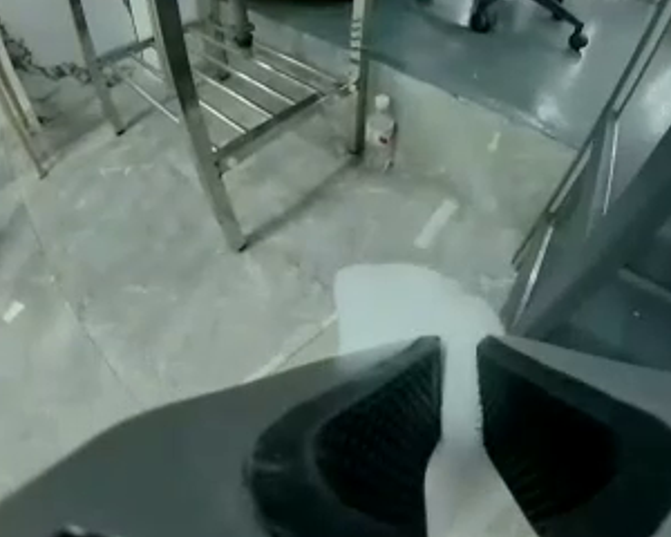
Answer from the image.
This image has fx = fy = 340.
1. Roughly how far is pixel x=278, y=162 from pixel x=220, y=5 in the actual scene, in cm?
57.6
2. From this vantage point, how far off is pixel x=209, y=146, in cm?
55.1
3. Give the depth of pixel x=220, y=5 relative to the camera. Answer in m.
0.915
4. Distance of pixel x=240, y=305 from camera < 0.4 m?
no
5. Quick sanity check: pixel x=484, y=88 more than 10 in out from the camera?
yes
